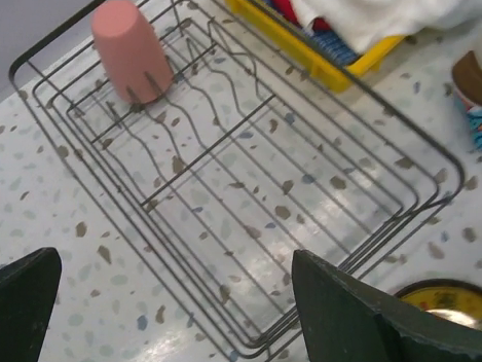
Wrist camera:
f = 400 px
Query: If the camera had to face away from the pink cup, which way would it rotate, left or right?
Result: right
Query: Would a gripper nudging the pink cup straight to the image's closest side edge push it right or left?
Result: left
